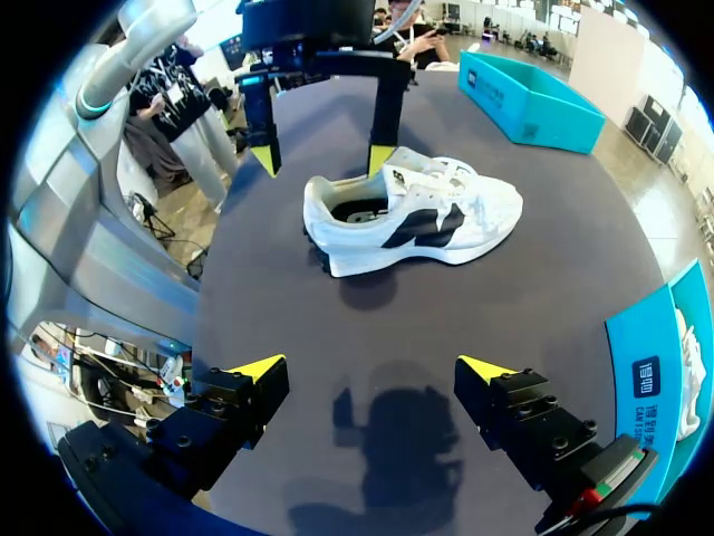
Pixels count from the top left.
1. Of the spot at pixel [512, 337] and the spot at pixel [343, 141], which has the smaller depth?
the spot at pixel [512, 337]
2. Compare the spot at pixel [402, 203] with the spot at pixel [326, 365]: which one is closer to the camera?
the spot at pixel [402, 203]
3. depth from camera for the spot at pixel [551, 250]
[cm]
28.1 centimeters
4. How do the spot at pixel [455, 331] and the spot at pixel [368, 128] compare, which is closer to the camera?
the spot at pixel [455, 331]
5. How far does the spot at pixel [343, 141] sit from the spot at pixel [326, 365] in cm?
43.2 centimeters
